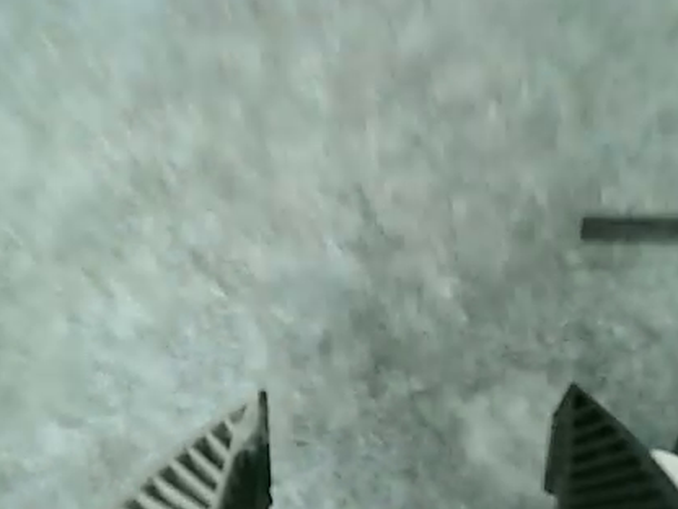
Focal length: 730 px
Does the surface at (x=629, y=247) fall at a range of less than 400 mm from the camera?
yep

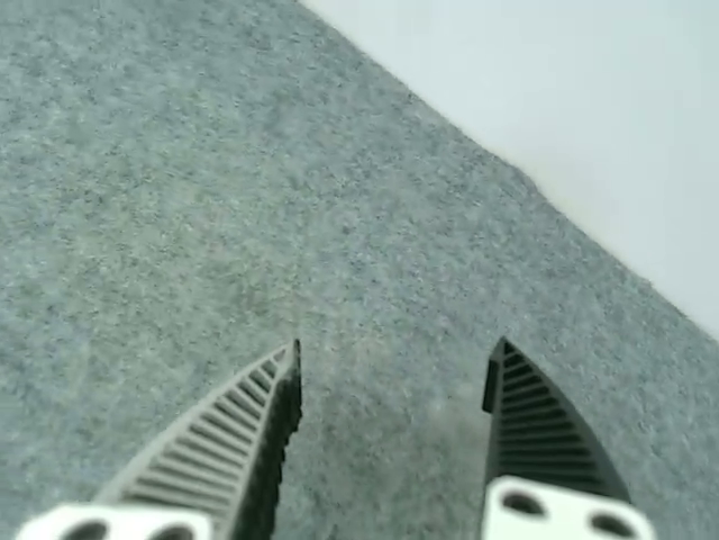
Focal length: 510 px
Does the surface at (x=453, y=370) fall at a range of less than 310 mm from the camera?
yep

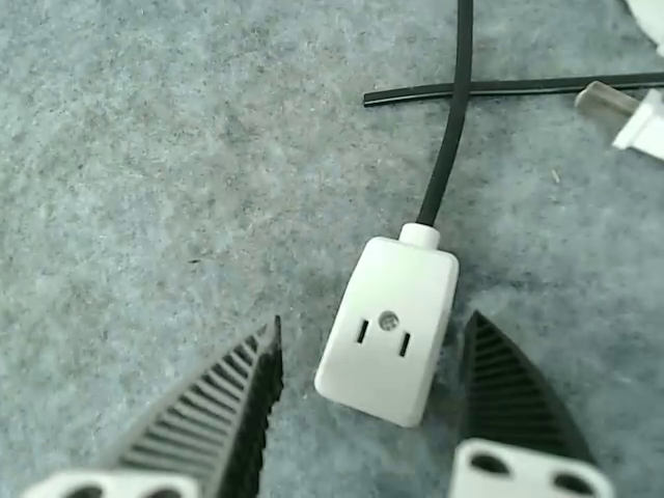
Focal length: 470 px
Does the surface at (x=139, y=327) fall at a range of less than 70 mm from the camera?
nope

